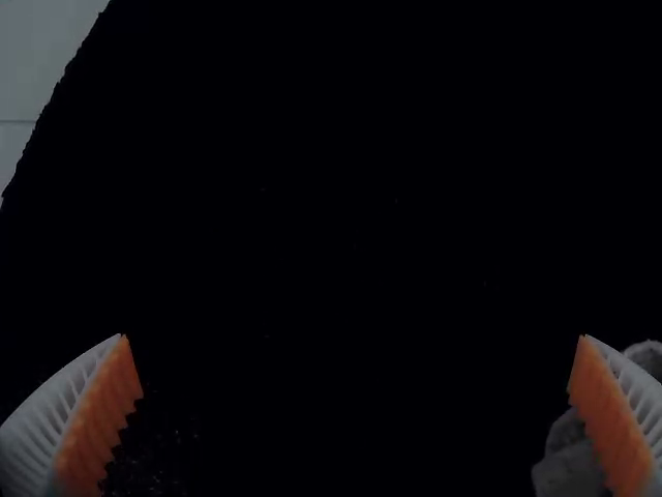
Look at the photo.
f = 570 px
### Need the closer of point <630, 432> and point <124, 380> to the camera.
Point <630, 432>

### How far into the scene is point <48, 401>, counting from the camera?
94 mm

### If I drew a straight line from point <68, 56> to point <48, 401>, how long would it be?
221 mm

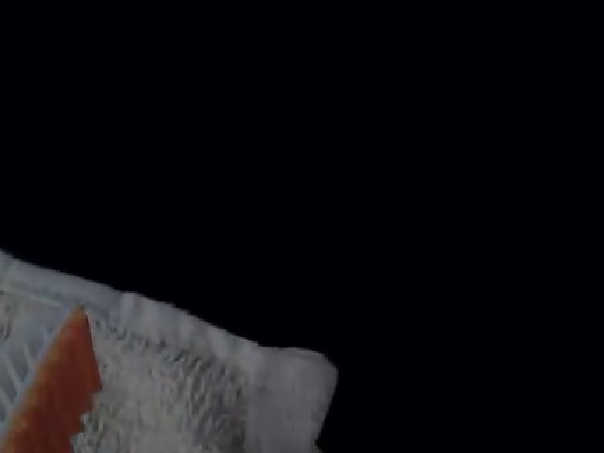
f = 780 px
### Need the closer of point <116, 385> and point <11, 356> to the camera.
Point <11, 356>

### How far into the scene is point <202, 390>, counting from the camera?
152 mm

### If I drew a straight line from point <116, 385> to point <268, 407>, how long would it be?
36 mm

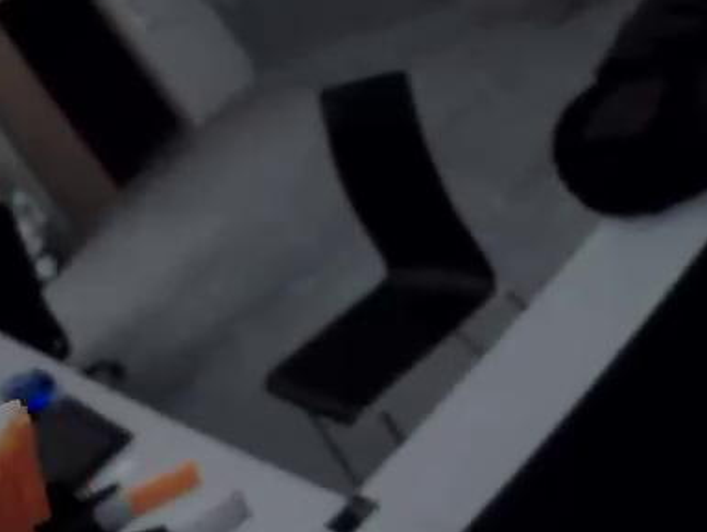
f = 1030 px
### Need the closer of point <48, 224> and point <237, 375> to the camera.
Point <237, 375>

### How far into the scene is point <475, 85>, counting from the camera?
4823 mm

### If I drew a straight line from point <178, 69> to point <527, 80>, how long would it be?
3395 mm

